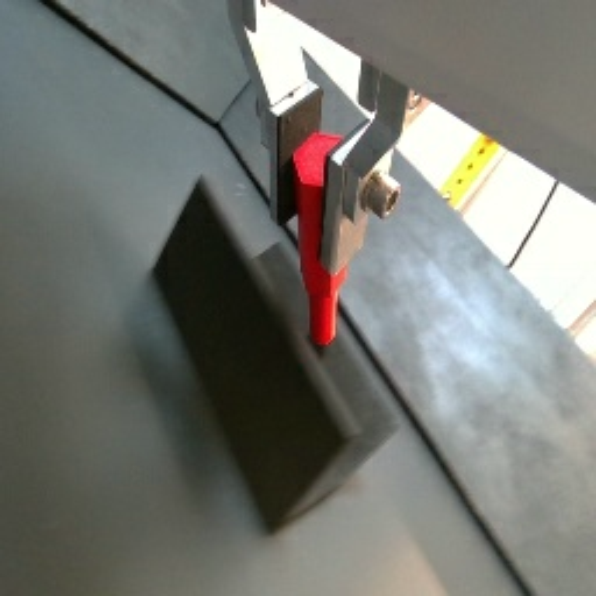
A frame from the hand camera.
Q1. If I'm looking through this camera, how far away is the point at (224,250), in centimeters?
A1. 16.7 centimeters.

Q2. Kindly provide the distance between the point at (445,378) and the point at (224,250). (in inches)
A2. 10.8 inches.

